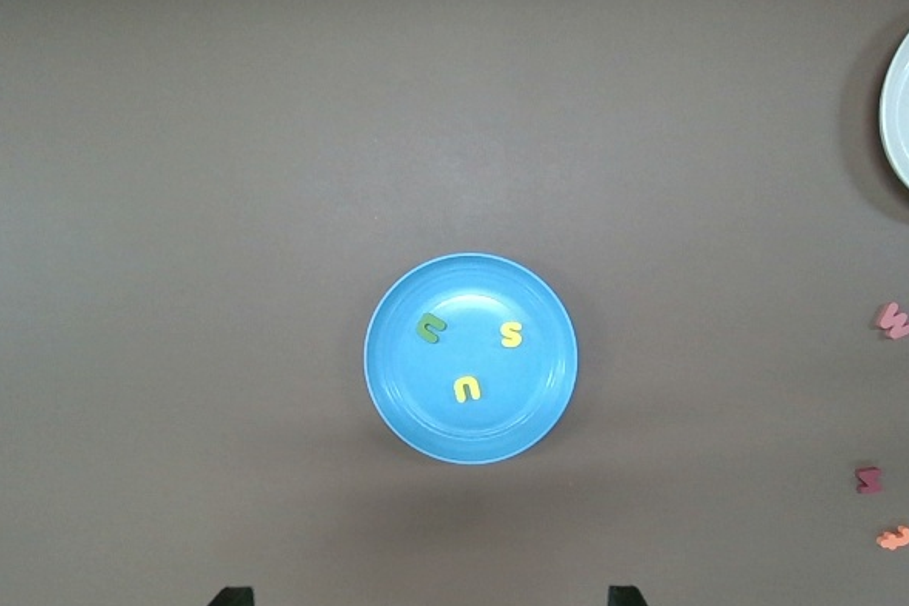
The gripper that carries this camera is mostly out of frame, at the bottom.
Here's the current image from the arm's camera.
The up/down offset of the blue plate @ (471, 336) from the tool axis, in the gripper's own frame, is 6.1 cm up.
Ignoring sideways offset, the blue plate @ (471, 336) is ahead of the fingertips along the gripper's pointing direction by 41.0 cm.
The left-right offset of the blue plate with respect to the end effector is 1.0 cm right.
